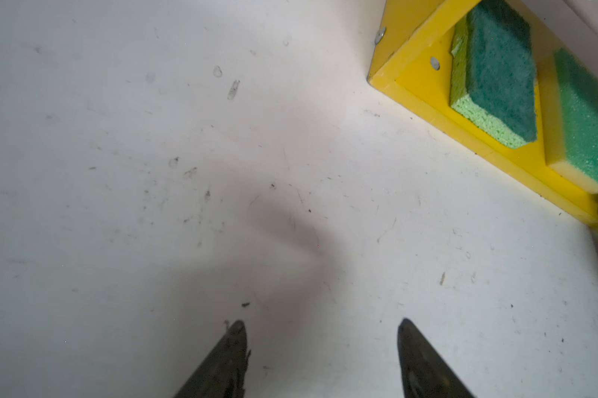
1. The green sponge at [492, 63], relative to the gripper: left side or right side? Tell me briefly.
It's right for the green sponge at [492, 63].
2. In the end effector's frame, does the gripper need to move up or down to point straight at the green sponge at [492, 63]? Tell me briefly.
Move the gripper up.
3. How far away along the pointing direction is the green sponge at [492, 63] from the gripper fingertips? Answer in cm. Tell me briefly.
13.4 centimeters forward.
